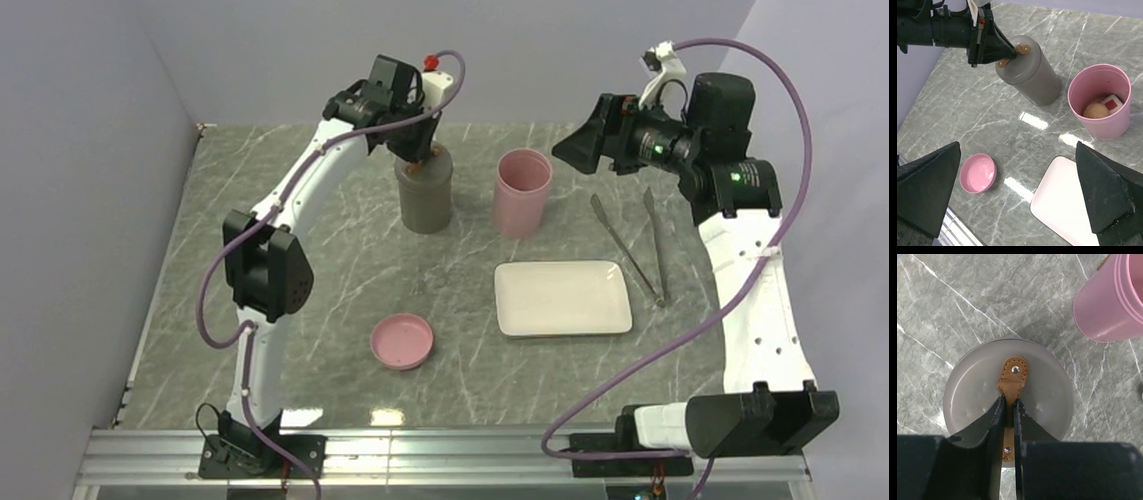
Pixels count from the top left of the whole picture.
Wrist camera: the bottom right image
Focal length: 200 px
Compare the depth of the round frosted grey lid at [970, 400] and the spot at [1047, 302]; which is closer to the camera?
round frosted grey lid at [970, 400]
I'm trying to figure out if the spot at [930, 352] or the spot at [953, 461] is closer to the camera. Which?
spot at [953, 461]
distance from camera to the spot at [925, 287] (inches)? A rough figure will do.
12
Give me the direct distance from the spot at [1037, 340] to the round frosted grey lid at [970, 400]. Give it in inches. A rough figure will do.
8
How far is it from the spot at [925, 287] over to the spot at [1115, 281] (inches)? A rough figure will do.
11
which one closer to camera, the spot at [1115, 281] or the spot at [1037, 340]?
spot at [1115, 281]
how far is it the spot at [930, 352] to the spot at [988, 492]
Give it in inches. A rough figure will do.
11
Would you say the spot at [988, 492] lies more than 1 in from where the camera is? Reply YES or NO.
YES
